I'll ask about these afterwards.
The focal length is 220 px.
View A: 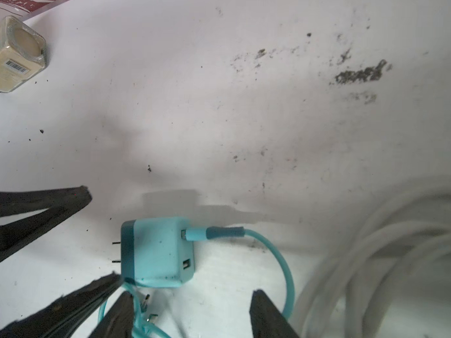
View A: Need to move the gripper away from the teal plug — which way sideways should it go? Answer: right
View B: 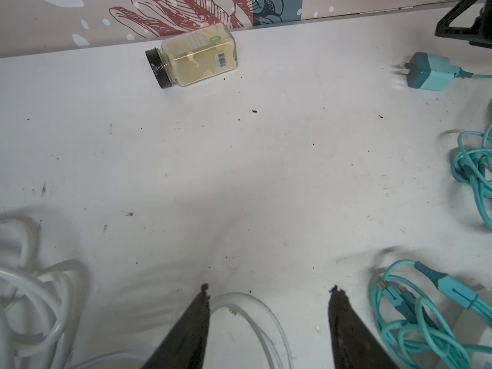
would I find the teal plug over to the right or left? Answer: right
